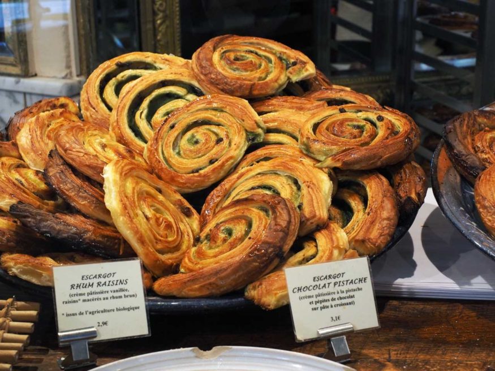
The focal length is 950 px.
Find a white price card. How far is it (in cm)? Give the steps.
Position in the image: (102, 298)
Edges: (54, 287), (146, 309)
Size in the image = √((146 − 54)² + (309 − 287)²) = 95 px
True size ≈ 7.0 cm
Depth = focal length × true size / size in the image = 950 × 7.0 / 95 = 70.0 cm
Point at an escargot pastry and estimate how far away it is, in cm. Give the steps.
Position in the image: (235, 247)
Edges: (166, 295), (293, 206)
Size in the image = √((293 − 166)² + (295 − 206)²) = 155 px
True size ≈ 12.1 cm
Depth = focal length × true size / size in the image = 950 × 12.1 / 155 = 74.2 cm
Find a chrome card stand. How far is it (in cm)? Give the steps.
Position in the image: (336, 341)
Edges: (335, 326), (338, 361)
Size in the image = √((338 − 335)² + (361 − 326)²) = 35 px
True size ≈ 2.7 cm
Depth = focal length × true size / size in the image = 950 × 2.7 / 35 = 73.3 cm
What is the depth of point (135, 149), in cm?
89.2
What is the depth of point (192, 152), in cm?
86.3
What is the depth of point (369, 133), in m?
0.86
